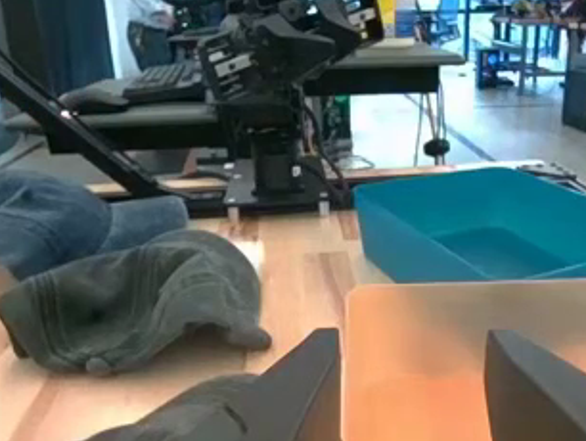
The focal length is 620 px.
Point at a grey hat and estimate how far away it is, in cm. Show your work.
Location: (94, 313)
Edge pixels: (5, 324), (259, 283)
Apparent size = sqrt((259 - 5)^2 + (324 - 283)^2) = 257 px
True size: about 18.6 cm
Distance = focal length * true size / apparent size = 620 * 18.6 / 257 = 44.9 cm
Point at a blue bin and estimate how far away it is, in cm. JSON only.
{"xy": [487, 225], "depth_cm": 68.8}
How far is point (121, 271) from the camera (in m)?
0.483
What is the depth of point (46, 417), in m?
0.389
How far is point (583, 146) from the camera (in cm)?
407.2
